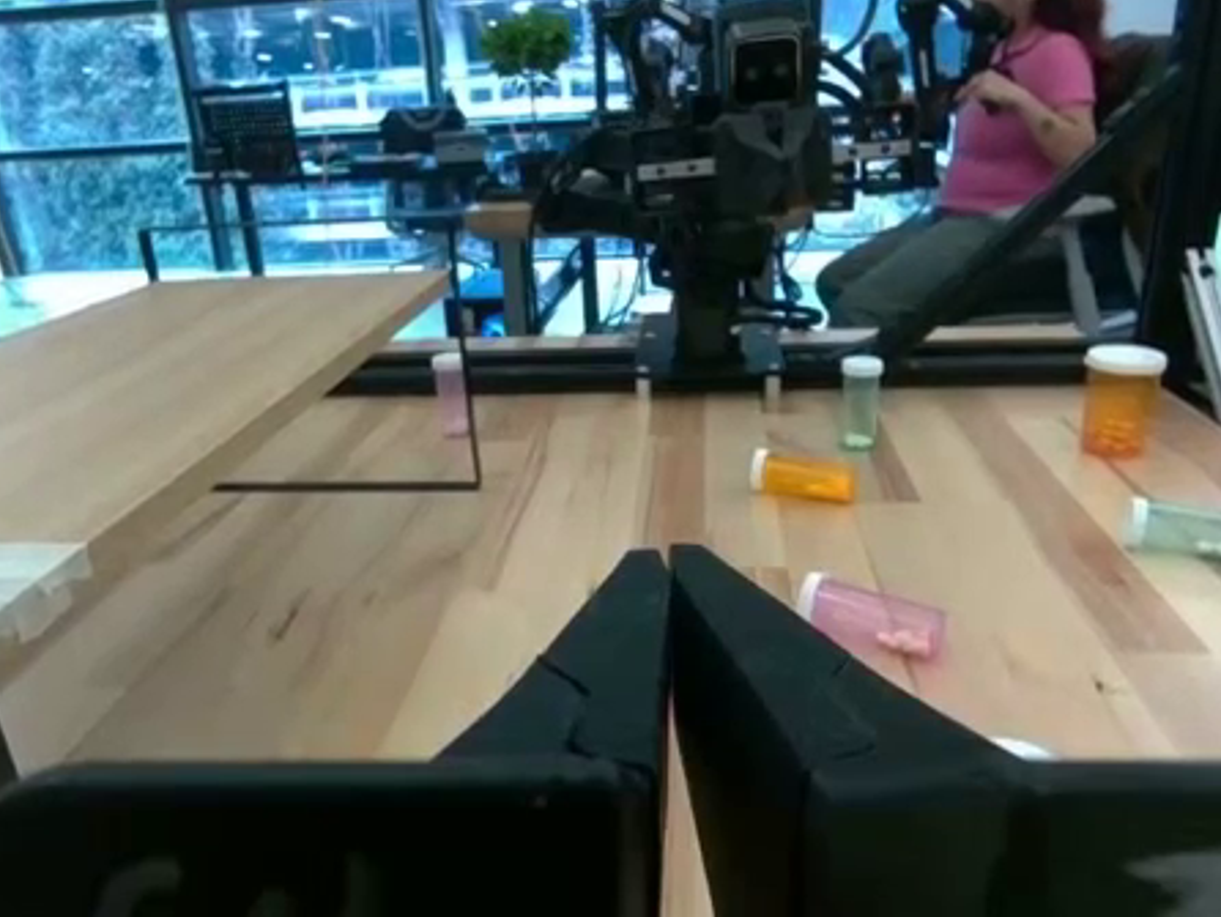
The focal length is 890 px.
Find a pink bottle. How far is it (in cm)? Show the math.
Position in the image: (871, 620)
Opposite edges: (798, 601), (939, 645)
Apparent size = sqrt((939 - 798)^2 + (645 - 601)^2) = 148 px
True size: about 6.4 cm
Distance = focal length * true size / apparent size = 890 * 6.4 / 148 = 38.5 cm
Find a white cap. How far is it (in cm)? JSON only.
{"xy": [1126, 359], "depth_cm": 56.9}
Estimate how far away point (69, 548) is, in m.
0.22
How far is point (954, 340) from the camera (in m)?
0.78
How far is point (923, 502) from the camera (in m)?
0.54
